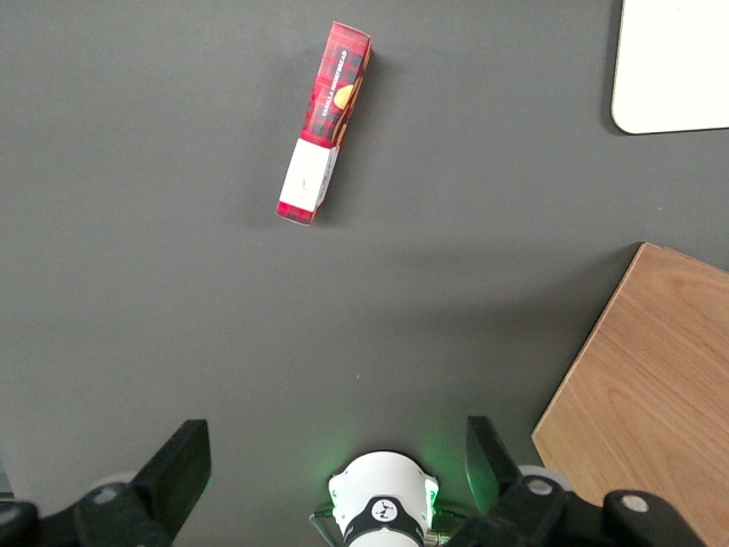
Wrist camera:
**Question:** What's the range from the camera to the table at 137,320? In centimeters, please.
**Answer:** 66.9 centimeters

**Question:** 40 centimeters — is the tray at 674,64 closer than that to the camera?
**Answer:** no

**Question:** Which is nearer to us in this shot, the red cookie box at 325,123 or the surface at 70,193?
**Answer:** the red cookie box at 325,123

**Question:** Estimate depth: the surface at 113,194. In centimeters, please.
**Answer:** 60.5 centimeters

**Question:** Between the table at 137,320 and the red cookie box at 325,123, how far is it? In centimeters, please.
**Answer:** 43.0 centimeters

